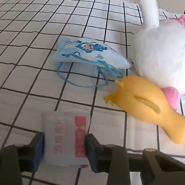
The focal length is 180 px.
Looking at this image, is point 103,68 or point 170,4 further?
point 170,4

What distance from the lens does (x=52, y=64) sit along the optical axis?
246mm

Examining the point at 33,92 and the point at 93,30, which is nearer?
the point at 33,92

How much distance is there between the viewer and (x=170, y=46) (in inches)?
7.28

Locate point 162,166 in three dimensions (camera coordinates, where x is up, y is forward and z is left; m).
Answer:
(-0.036, 0.080, -0.035)

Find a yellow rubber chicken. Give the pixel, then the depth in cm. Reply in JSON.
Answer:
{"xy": [147, 104], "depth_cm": 17.6}

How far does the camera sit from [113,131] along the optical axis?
18.4 centimetres

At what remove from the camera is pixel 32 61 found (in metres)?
0.246

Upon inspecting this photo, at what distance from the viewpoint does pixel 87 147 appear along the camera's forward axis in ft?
0.399

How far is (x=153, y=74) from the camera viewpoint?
20.3 centimetres

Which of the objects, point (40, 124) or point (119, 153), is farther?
point (40, 124)

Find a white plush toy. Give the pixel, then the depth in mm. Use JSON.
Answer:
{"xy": [170, 57], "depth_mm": 187}

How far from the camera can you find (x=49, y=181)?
14.1cm

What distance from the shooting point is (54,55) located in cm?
23.9

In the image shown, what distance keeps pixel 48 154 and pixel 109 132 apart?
0.253ft

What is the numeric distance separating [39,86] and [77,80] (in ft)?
0.157

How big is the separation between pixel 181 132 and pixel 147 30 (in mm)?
120

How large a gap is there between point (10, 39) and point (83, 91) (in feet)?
0.562

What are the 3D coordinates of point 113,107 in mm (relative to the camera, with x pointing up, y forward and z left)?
(-17, 205, -23)
